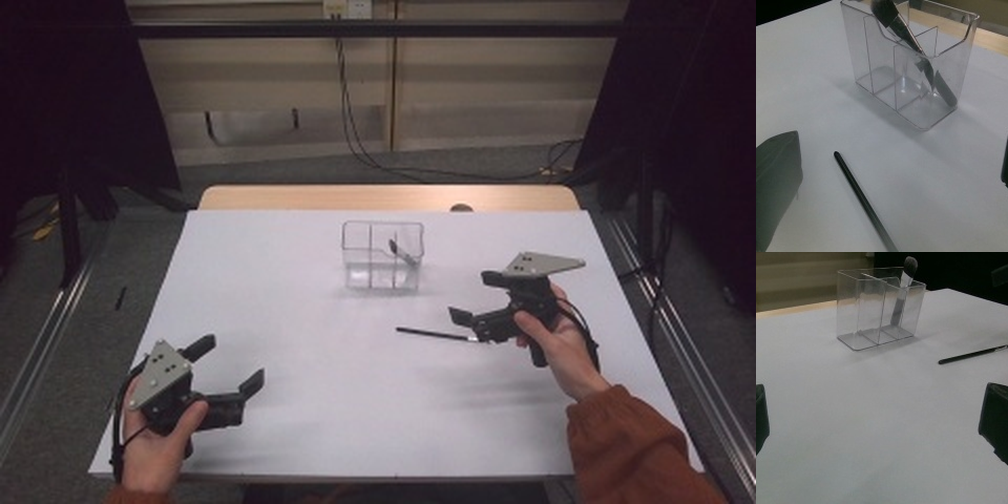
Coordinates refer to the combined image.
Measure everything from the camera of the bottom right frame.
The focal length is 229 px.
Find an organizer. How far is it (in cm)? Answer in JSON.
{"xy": [880, 304], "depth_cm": 31.2}
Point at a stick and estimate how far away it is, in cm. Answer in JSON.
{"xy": [971, 355], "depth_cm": 34.0}
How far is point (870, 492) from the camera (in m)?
0.164
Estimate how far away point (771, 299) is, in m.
1.476
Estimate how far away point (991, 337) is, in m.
0.406
